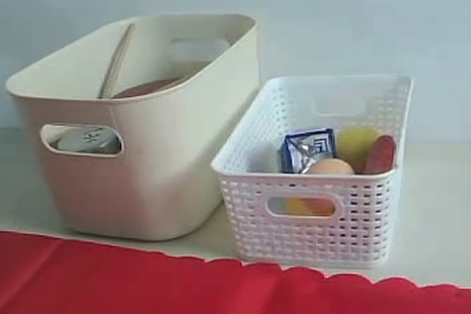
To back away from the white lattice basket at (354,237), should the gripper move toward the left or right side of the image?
left
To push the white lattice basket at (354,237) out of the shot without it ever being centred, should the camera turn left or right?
left
